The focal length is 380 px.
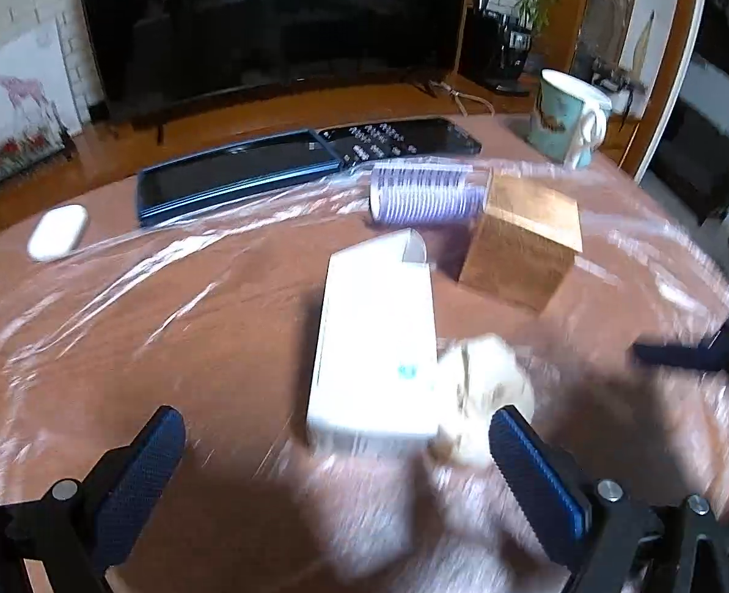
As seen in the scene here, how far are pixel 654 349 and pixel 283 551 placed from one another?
0.197 m

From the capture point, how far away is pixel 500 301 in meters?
0.218

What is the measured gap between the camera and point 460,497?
14.5cm

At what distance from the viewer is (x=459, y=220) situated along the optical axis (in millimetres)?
248

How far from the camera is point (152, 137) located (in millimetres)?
938

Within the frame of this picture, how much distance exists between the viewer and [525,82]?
1.482 meters

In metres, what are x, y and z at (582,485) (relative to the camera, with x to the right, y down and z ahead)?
(0.052, 0.043, 0.069)

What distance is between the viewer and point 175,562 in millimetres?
114

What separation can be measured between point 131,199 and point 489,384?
0.292 m

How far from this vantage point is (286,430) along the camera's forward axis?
0.160m

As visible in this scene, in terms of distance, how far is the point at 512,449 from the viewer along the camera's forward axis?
3.70 inches

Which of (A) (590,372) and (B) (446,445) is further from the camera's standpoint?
(A) (590,372)

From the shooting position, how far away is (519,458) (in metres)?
0.089

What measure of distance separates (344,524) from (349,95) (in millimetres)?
1280

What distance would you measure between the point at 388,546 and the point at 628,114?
2.362 metres

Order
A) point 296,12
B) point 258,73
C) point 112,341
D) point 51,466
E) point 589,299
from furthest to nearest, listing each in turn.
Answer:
1. point 258,73
2. point 296,12
3. point 589,299
4. point 112,341
5. point 51,466

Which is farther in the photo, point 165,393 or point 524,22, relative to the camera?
point 524,22

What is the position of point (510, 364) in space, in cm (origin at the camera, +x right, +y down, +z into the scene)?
(6.6, 3.0, 15.8)

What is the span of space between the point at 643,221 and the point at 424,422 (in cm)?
34.5

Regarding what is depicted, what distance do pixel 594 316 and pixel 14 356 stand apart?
15.06 inches

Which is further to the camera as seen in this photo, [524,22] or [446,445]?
[524,22]

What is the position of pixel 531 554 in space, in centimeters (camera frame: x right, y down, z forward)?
(7.9, 11.5, 12.8)

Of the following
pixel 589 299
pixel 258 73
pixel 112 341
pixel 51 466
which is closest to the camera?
pixel 51 466
